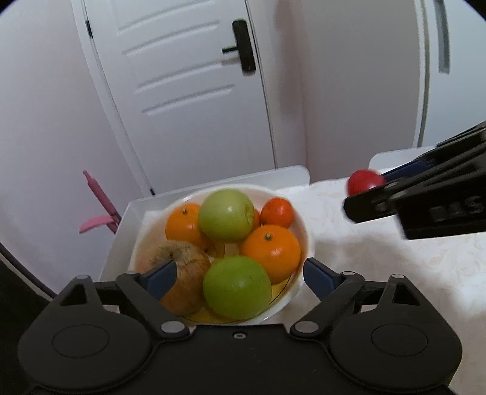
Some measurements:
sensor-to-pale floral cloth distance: 21.1 cm
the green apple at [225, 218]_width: 5.2 cm
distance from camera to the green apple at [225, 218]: 20.4 cm
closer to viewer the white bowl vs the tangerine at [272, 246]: the tangerine
